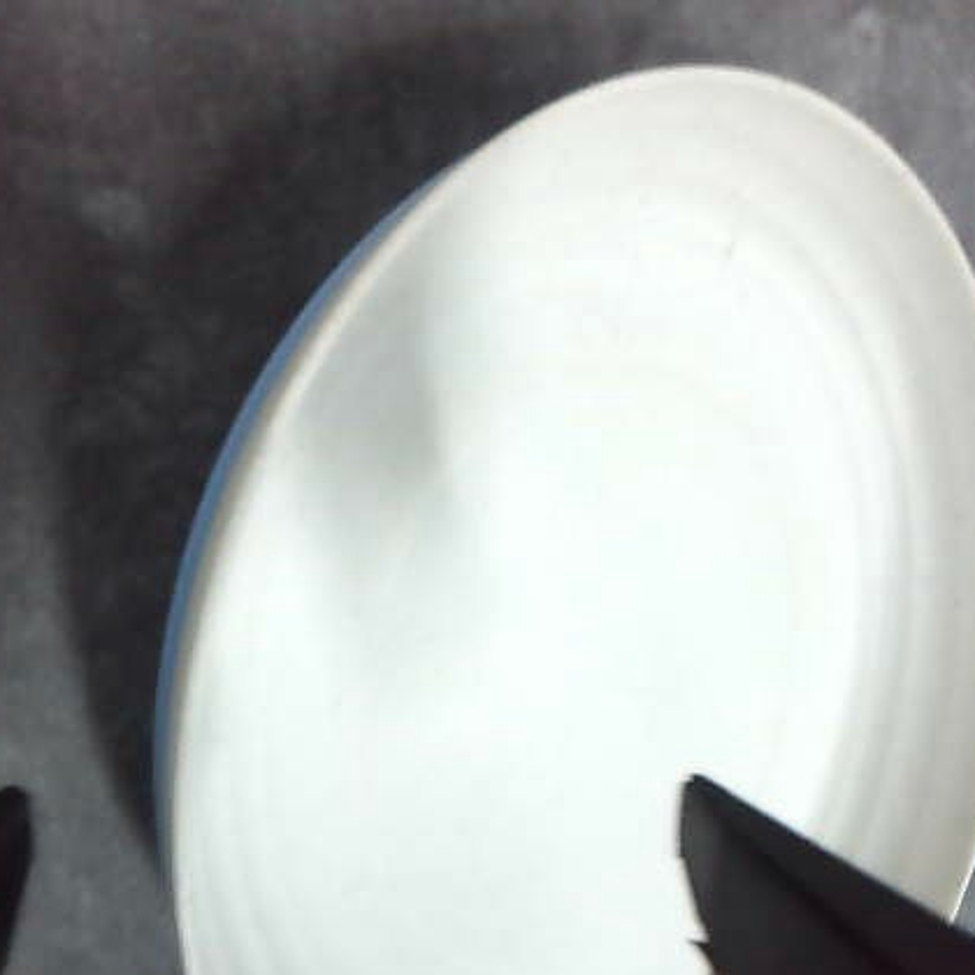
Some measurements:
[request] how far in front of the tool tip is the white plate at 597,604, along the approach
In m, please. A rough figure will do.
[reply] The forward offset of the white plate at 597,604 from the gripper's fingertips along the gripper's pointing direction is 0.08 metres.
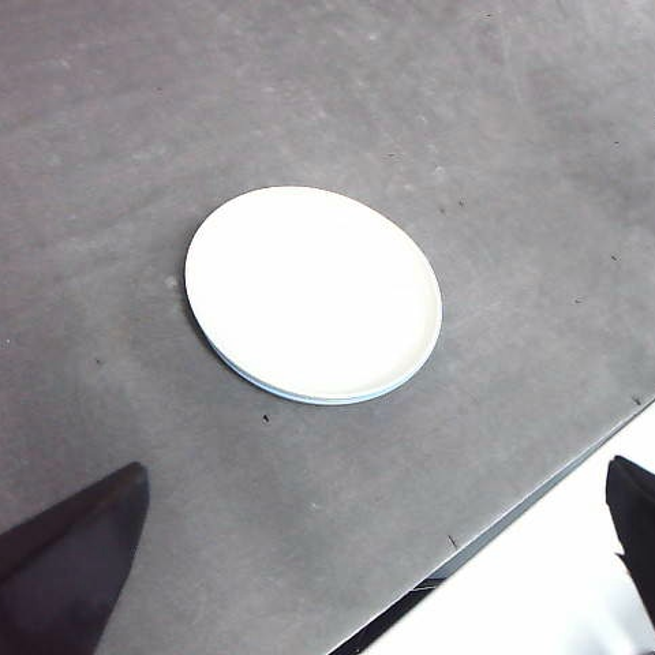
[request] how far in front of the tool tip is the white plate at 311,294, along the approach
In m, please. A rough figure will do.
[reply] The forward offset of the white plate at 311,294 from the gripper's fingertips along the gripper's pointing direction is 0.38 metres.
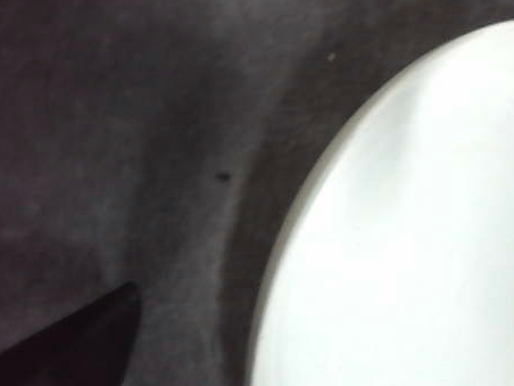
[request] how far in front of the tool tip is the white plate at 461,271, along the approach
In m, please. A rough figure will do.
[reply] The forward offset of the white plate at 461,271 from the gripper's fingertips along the gripper's pointing direction is 0.07 metres.
